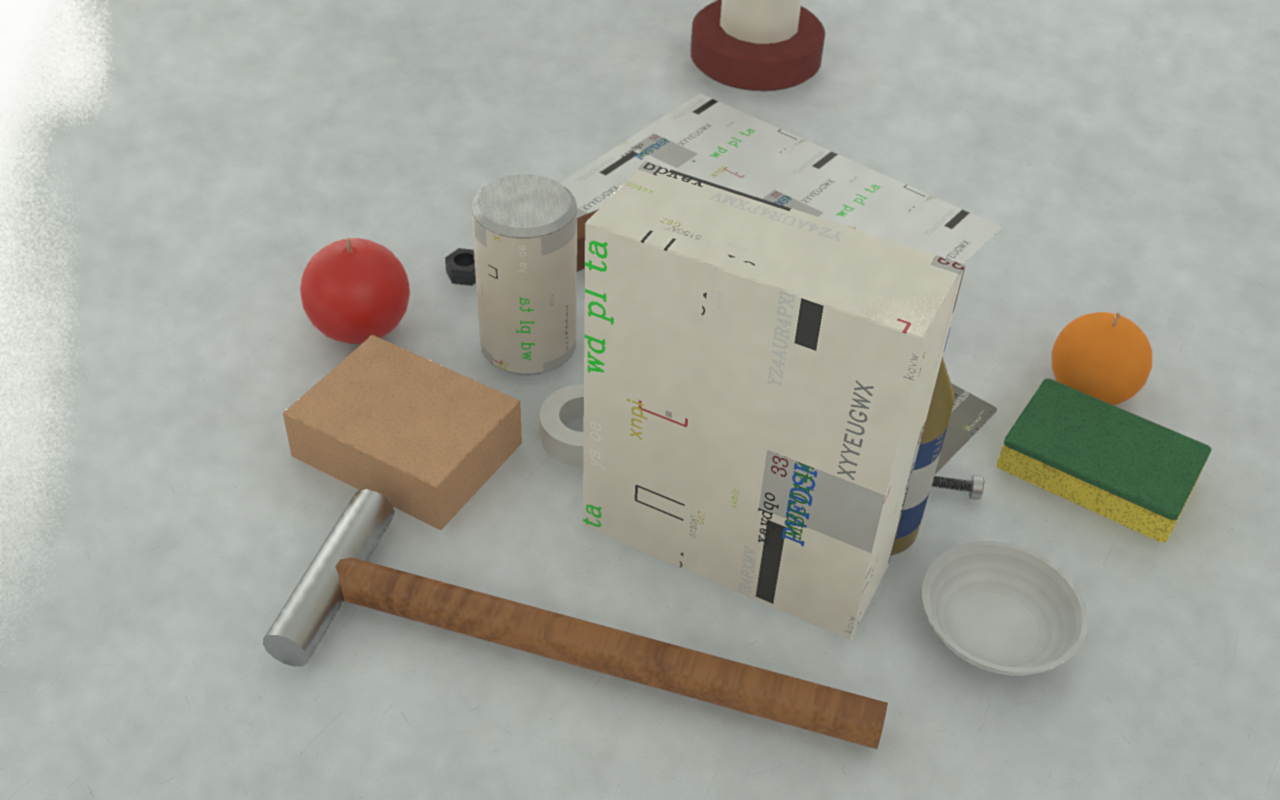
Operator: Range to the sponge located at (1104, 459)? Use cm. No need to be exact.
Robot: 82
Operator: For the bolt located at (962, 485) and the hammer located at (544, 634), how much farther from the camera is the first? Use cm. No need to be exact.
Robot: 11
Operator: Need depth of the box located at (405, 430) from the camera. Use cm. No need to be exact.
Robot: 80
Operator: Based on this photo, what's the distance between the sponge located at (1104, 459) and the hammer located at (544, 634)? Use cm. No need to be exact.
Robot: 37
